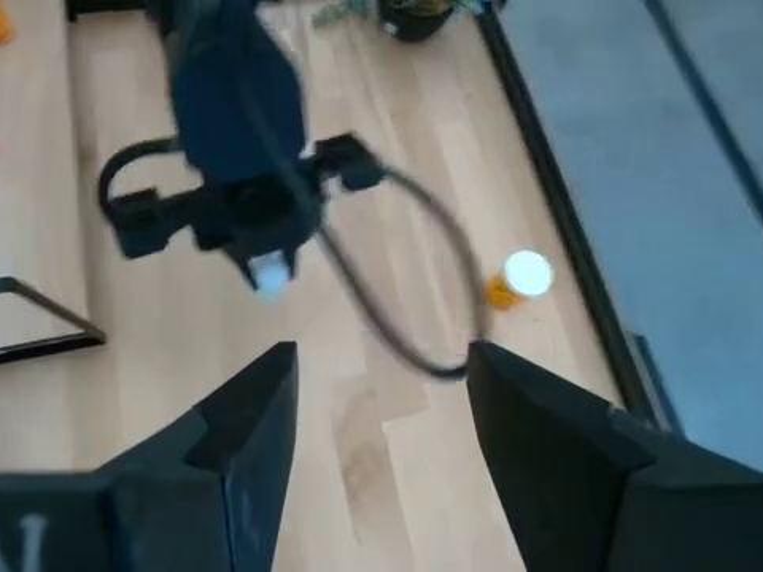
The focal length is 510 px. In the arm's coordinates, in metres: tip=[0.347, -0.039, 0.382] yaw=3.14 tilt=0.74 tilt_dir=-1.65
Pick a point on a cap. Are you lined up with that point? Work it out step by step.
Cap: at (528, 272)
Spot straight below the gripper: (312, 457)
Gap right in the image ≈ 0.198 m
Gap up in the image ≈ 0.163 m
Image right, in the arm's axes = (cos(yaw), sin(yaw)) = (cos(3.14), sin(3.14)) = (-1.000, 0.002)
Image up, in the arm's axes = (-sin(yaw), cos(yaw)) = (-0.002, -1.000)
Move = gap right × image right + gap up × image up = 0.198 × (-1.000, 0.002) + 0.163 × (-0.002, -1.000) = (-0.198, -0.163) m
Goal = tip + move = (0.347, -0.039) + (-0.198, -0.163) = (0.149, -0.202) m
Length of the move = √((-0.198)² + (-0.163)²) = 0.256 m
Lined up (within 0.02 m)? 0.256 ≥ 0.02, so no
